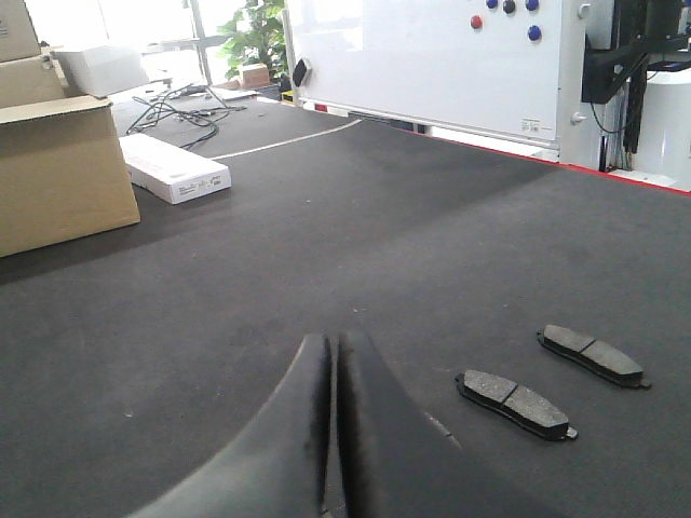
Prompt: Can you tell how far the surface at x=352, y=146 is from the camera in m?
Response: 1.39m

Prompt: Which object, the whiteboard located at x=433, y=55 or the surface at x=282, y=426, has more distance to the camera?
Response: the whiteboard located at x=433, y=55

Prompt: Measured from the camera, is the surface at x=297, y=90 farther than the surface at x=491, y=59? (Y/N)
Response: Y

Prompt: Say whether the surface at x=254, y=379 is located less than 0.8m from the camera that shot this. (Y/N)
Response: Y

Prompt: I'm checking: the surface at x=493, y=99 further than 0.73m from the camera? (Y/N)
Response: Y

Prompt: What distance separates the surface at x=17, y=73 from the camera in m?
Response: 0.88m

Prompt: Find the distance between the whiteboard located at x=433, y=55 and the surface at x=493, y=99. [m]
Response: 0.22m

